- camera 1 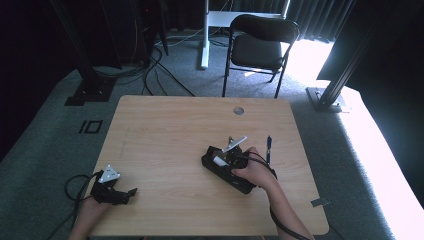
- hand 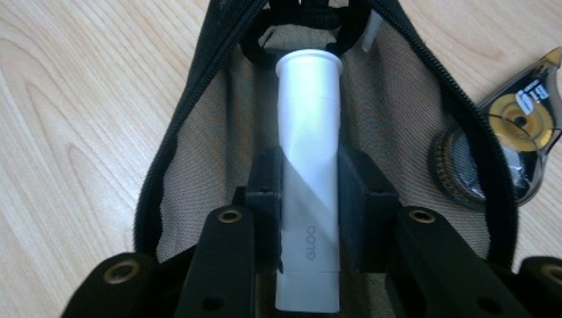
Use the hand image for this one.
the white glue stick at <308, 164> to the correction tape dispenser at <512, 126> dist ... 0.116 m.
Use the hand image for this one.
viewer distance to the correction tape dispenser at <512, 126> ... 0.142 m.
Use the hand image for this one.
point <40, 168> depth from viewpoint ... 0.157 m.
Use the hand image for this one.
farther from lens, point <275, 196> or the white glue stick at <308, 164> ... The white glue stick at <308, 164>.
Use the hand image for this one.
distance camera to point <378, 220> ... 0.077 m.
